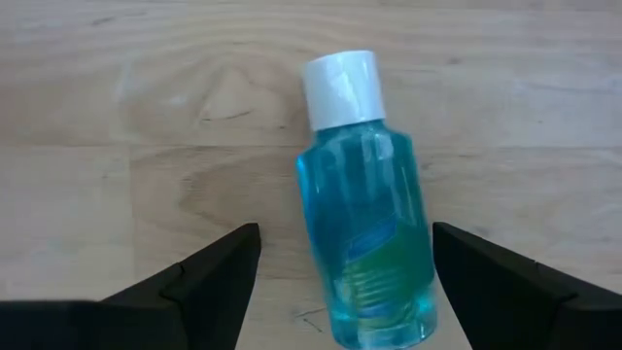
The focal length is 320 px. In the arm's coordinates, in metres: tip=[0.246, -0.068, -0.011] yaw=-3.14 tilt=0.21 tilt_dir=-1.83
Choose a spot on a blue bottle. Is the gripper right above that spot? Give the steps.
Blue bottle: pixel (367, 233)
Spot straight below the gripper: (342, 233)
Gap right in the picture ≈ 0.005 m
Gap up in the picture ≈ 0.006 m
Picture right, in the arm's axes = (cos(yaw), sin(yaw)) = (cos(-3.14), sin(-3.14)) = (-1.000, -0.002)
Picture up, in the arm's axes = (-sin(yaw), cos(yaw)) = (0.002, -1.000)
Move = gap right * picture right + gap up * picture up = 0.005 * (-1.000, -0.002) + 0.006 * (0.002, -1.000) = (-0.005, -0.006) m
New position = tip + move = (0.246, -0.068) + (-0.005, -0.006) = (0.241, -0.074) m
Distance to move = sqrt((-0.005)^2 + (-0.006)^2) = 0.008 m
Lined up (within 0.02 m)? 0.008 < 0.02, so yes
